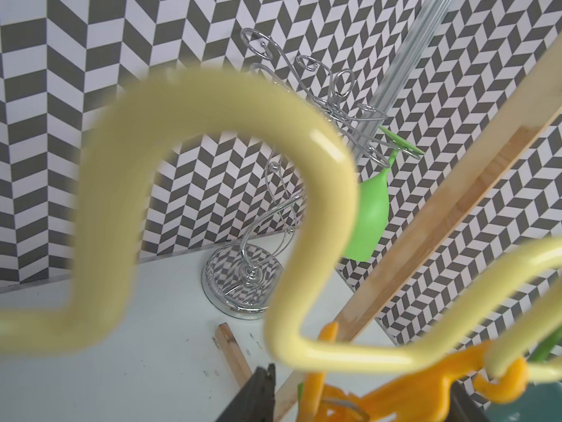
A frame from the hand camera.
what is distance between the surface at (197, 1) and the surface at (44, 69)
Tell me briefly. They're about 143 millimeters apart.
what is distance between the surface at (441, 116) and the surface at (298, 6)
Tell me briefly. They're about 302 millimeters apart.
what is distance between the surface at (559, 22) and the surface at (377, 106)
Tell me briefly. They're about 290 millimeters apart.
The surface at (441, 116) — depth? Tell me briefly. Estimated at 467 millimeters.
Tell me how far into the scene the surface at (197, 1) sits, measured from the camera. Tell me briefly. Maybe 300 millimeters.
Distance from camera: which is greater, the surface at (377, 106) or the surface at (559, 22)? Tell me briefly. the surface at (377, 106)
Report the depth value at the surface at (4, 228). Tell me briefly. Approximately 355 millimeters.
